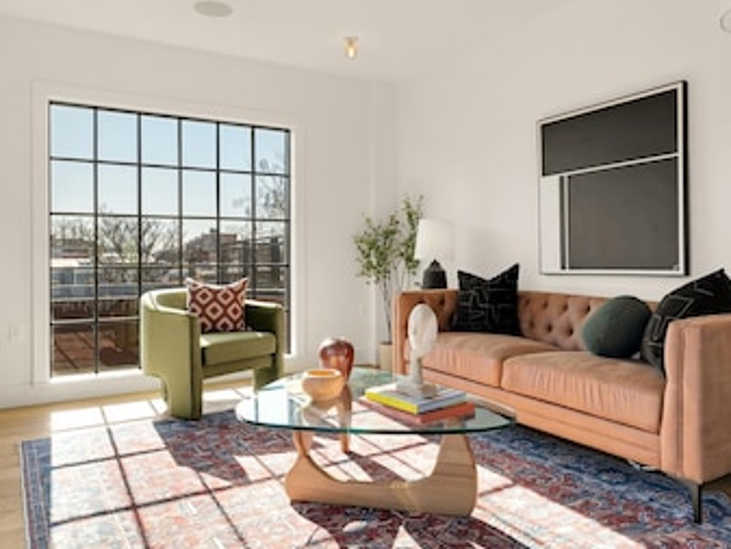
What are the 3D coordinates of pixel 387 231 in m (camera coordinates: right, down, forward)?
(0.21, -0.39, 5.63)

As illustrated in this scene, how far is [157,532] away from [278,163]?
364cm

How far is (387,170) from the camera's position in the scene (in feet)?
19.1

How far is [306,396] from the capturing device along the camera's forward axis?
8.47 ft

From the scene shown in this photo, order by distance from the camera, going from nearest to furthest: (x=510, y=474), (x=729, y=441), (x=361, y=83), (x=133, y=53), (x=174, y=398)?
(x=729, y=441), (x=510, y=474), (x=174, y=398), (x=133, y=53), (x=361, y=83)

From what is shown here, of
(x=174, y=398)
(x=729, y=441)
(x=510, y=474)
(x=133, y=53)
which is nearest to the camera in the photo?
(x=729, y=441)

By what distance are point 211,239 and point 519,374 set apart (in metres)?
3.02

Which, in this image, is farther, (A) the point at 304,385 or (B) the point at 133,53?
(B) the point at 133,53

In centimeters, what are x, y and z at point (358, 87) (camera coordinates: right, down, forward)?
(-5, -172, 576)

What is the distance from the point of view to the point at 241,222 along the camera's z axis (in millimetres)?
5383

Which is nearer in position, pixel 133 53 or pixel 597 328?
pixel 597 328

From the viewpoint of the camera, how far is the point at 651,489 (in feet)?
8.88

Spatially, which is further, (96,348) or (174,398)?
(96,348)

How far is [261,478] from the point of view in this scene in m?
2.94

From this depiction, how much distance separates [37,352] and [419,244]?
2.80m

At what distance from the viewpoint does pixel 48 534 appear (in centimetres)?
242

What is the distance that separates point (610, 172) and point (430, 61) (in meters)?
2.14

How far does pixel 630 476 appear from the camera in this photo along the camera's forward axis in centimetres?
287

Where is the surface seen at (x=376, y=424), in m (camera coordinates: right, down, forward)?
(0.04, 0.52, 2.19)

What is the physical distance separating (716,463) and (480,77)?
3359 mm

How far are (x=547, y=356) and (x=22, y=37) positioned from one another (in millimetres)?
4038

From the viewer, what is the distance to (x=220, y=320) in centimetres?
440

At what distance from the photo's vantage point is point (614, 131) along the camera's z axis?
146 inches
